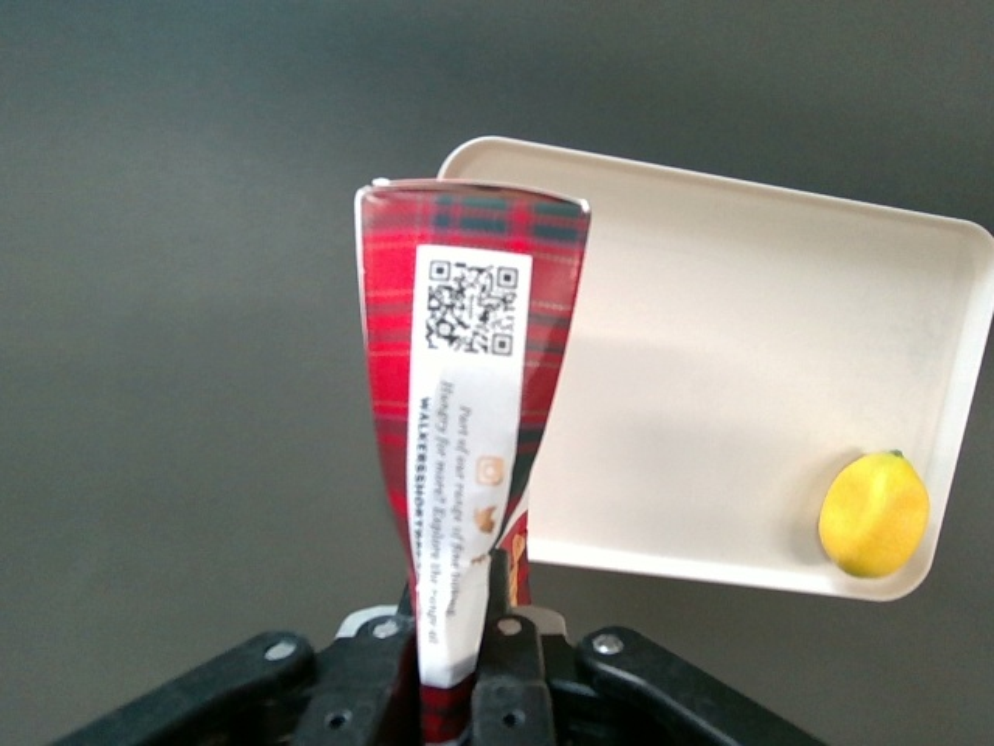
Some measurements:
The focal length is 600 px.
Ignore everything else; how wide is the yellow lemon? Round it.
8cm
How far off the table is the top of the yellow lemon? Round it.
4cm
